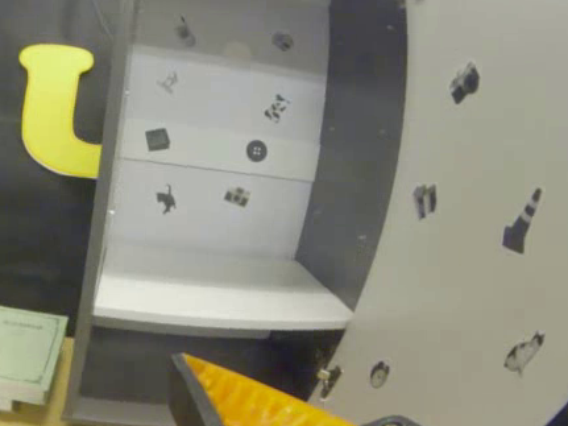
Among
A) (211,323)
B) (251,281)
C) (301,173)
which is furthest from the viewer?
(301,173)

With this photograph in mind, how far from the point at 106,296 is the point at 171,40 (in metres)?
0.492

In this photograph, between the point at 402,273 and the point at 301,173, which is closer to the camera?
the point at 402,273

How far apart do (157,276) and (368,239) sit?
0.310m

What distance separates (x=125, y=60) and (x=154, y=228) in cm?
41.4

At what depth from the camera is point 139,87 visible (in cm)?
65.1

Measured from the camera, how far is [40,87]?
73.5cm

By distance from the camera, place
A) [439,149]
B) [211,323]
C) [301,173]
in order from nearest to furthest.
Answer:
[439,149]
[211,323]
[301,173]

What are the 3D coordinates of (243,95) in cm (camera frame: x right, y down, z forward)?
(-6.4, -23.0, 71.7)

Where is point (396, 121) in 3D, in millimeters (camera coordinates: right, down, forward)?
(156, -123, 537)

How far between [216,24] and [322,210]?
0.409 meters

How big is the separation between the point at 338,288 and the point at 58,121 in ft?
2.169

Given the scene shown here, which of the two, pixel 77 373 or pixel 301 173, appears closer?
pixel 77 373

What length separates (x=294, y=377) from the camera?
2.232 ft

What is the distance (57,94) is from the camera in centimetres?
75.2

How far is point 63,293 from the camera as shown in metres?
0.855

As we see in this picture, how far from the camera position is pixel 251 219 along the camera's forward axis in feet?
2.535

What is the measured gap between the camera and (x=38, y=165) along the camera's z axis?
0.768 metres

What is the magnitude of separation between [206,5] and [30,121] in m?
0.462

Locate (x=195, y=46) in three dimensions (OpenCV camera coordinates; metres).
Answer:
(-0.136, -0.325, 0.671)

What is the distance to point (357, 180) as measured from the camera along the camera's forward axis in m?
0.633

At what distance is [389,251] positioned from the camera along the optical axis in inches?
20.57

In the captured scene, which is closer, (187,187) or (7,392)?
(7,392)
